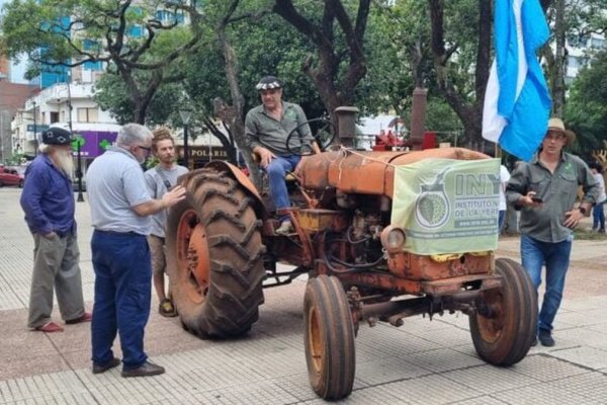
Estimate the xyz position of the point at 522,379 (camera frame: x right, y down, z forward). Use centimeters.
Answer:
(161, 130, 511)

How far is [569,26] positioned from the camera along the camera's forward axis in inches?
885

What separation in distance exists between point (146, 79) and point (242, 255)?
26.9 meters

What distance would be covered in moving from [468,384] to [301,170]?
2.23m

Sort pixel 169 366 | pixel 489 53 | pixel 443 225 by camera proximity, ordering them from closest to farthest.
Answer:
1. pixel 443 225
2. pixel 169 366
3. pixel 489 53

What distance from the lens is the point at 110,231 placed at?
5.16 metres

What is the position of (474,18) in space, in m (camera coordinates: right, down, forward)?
(4.64, -4.97, 18.77)

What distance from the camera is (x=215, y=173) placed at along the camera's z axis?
6613 mm

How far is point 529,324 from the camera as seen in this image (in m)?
5.07

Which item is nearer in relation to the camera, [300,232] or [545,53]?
[300,232]

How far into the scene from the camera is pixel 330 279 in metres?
4.79

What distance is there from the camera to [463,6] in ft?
61.1

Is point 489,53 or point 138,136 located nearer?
point 138,136

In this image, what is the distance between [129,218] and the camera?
204 inches

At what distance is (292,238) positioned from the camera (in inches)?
242

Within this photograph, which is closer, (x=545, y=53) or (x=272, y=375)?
(x=272, y=375)

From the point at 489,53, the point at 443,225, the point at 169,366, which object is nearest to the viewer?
the point at 443,225

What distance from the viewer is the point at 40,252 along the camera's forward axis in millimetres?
6684

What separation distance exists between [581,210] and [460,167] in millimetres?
1723

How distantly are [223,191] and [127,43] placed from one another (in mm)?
21416

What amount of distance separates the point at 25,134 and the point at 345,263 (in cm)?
7618

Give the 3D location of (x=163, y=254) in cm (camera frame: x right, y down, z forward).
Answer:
(-151, 56, 746)

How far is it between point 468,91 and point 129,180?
27378 millimetres
